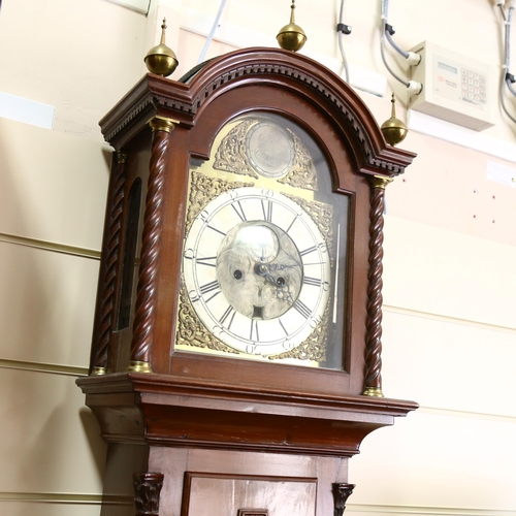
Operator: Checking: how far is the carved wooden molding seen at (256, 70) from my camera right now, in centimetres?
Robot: Maybe 185.8 centimetres.
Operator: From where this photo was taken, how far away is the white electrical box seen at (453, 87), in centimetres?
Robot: Close to 249.0 centimetres.
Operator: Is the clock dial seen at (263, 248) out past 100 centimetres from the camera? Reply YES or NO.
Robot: YES
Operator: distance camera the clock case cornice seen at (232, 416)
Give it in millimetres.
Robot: Looks like 1731 millimetres.
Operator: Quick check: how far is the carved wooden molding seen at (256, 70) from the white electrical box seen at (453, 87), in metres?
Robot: 0.778 metres
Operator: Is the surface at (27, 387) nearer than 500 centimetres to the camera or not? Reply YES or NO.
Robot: YES
